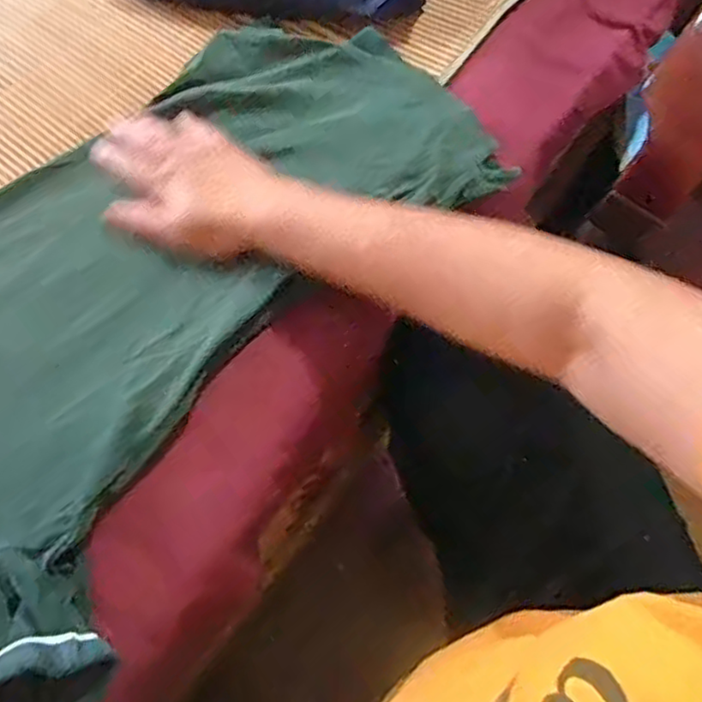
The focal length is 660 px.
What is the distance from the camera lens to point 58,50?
1.800ft

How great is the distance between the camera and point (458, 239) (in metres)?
0.405

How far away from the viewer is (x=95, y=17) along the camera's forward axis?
1.852ft

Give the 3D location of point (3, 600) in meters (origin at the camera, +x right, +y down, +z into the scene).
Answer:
(-0.200, 0.138, 0.383)

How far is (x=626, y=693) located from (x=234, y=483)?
26.0 centimetres

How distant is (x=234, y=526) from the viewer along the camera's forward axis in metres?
0.460

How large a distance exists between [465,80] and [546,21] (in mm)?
102

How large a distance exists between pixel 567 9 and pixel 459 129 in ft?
0.659

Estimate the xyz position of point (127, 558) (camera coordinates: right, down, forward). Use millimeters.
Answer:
(-142, 124, 423)

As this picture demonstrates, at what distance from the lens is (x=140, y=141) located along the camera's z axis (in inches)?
19.74

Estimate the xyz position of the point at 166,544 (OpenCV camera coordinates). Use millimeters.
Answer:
(-121, 119, 437)

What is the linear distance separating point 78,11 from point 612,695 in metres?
0.638

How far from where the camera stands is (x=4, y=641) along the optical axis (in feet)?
1.230

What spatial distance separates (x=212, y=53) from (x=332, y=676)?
0.689 metres

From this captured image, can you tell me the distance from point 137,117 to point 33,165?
94mm

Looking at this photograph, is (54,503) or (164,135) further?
(164,135)

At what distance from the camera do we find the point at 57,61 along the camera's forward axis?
544mm

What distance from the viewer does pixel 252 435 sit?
1.553ft

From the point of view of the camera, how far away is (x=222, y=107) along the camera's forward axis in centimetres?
53.3
